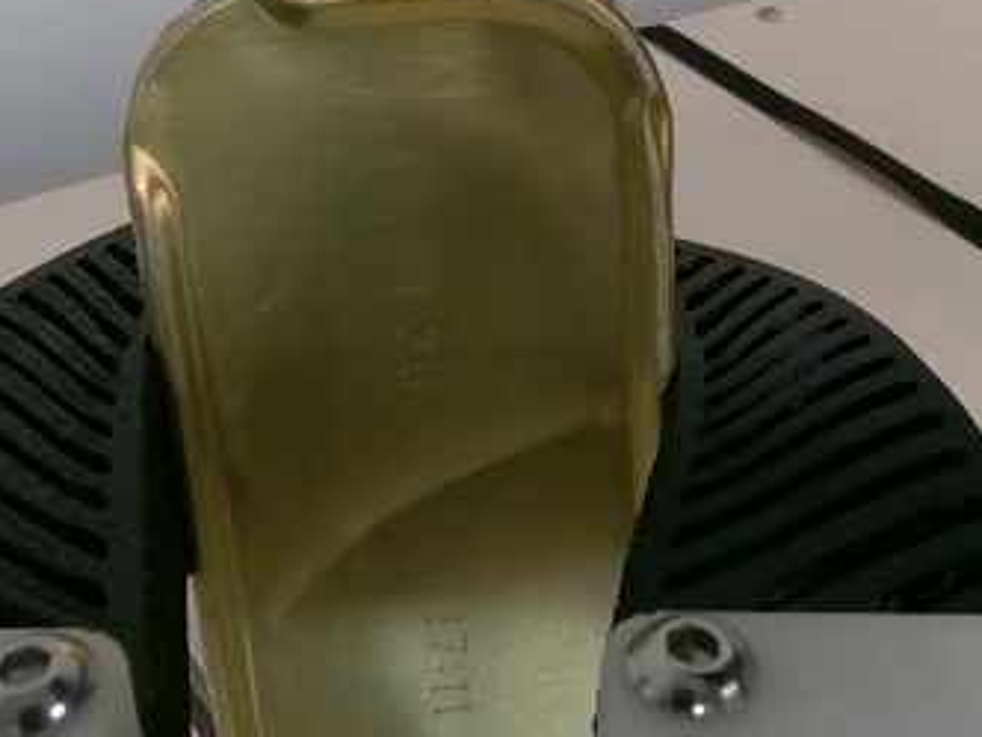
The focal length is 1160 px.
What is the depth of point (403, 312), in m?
0.10
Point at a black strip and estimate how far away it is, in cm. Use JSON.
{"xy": [965, 217], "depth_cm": 50.4}
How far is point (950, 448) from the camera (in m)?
0.09
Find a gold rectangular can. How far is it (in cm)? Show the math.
Location: (400, 143)
Edges: (179, 406), (665, 366)
Size in the image = sqrt((665 - 179)**2 + (406 - 366)**2) = 488 px
Actual size ~ 4.5 cm
Distance from the camera = focal length * actual size / size in the image = 1160 * 4.5 / 488 = 10.7 cm
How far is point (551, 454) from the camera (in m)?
0.11
